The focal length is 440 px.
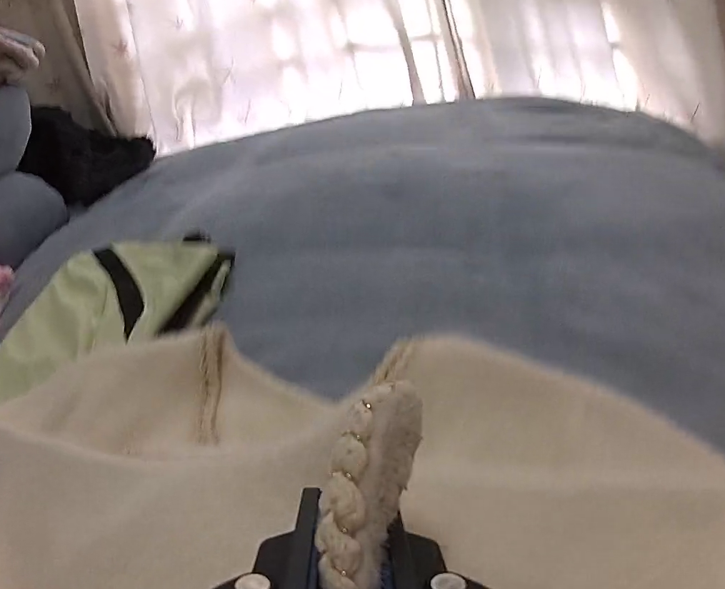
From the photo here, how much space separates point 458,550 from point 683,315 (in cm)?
26.1

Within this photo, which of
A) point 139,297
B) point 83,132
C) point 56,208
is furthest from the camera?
point 83,132

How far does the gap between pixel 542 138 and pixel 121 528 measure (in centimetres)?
73.5

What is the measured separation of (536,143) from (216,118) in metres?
0.876

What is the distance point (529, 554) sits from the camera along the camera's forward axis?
5.94 inches

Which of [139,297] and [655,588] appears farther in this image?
[139,297]

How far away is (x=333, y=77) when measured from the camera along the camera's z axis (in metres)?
1.069

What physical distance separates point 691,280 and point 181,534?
426 mm

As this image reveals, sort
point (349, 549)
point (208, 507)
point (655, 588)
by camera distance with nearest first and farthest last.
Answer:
point (349, 549) < point (655, 588) < point (208, 507)

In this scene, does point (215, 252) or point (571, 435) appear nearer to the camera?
point (571, 435)

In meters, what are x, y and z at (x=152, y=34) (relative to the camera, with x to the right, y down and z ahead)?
(-0.574, -0.787, 1.003)

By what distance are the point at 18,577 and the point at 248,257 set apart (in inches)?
14.41

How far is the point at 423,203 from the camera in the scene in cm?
48.6

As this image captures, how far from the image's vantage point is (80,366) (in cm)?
29.2

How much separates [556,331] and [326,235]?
0.259 meters

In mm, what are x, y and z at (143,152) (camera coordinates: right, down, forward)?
(-557, -399, 1015)

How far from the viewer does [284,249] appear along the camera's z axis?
454 millimetres

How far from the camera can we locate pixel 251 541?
17.3cm

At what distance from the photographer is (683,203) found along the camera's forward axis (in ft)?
1.390

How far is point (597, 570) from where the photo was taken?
0.451 feet

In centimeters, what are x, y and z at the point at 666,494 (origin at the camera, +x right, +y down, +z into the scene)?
(14.8, 8.6, 15.8)

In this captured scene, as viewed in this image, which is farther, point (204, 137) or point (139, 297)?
point (204, 137)

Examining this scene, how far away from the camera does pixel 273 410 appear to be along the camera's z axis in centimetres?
26.1
